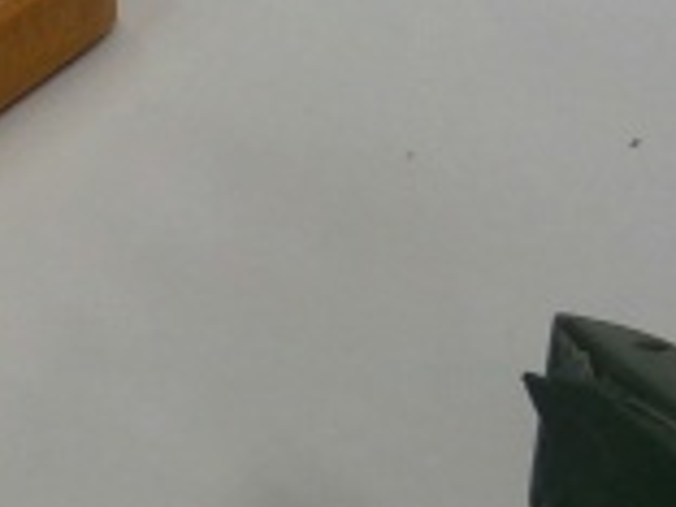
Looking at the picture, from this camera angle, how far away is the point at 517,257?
17.5cm

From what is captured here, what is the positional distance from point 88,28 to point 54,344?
7.8cm

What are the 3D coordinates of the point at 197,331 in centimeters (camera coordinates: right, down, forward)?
(-2.4, 1.3, 15.9)

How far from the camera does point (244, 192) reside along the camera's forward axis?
0.18 metres

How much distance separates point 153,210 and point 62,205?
0.058ft

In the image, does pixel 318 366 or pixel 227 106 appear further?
pixel 227 106

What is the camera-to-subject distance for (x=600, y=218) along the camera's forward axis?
18.2cm

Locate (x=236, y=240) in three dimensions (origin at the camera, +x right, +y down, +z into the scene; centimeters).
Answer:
(-1.9, -0.2, 17.2)

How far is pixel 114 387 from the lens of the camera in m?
0.15

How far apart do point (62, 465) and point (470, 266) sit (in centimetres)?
7.9

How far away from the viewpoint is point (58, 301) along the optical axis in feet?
0.53

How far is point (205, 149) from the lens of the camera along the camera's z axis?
186 mm

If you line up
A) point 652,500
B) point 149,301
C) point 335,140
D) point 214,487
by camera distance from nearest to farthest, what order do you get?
1. point 652,500
2. point 214,487
3. point 149,301
4. point 335,140

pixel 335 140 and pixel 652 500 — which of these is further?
pixel 335 140

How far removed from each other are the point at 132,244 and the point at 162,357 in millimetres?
25

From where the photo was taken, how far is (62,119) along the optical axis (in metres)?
0.19

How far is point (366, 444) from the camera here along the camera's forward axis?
149mm

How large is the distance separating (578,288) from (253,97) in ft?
0.24

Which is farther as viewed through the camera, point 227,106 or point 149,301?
point 227,106

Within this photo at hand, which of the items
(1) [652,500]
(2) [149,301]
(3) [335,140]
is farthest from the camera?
(3) [335,140]

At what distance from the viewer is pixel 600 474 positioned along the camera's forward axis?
91 millimetres

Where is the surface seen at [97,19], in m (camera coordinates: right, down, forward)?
(-0.052, -0.050, 0.200)
